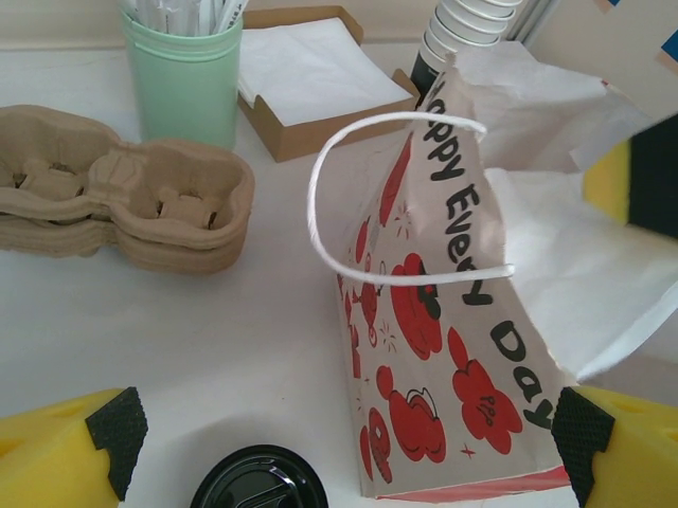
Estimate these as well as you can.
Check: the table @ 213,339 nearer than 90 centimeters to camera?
Yes.
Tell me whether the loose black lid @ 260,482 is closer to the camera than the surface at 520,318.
No.
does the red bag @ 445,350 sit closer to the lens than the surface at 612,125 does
Yes.
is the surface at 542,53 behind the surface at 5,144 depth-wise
Yes.
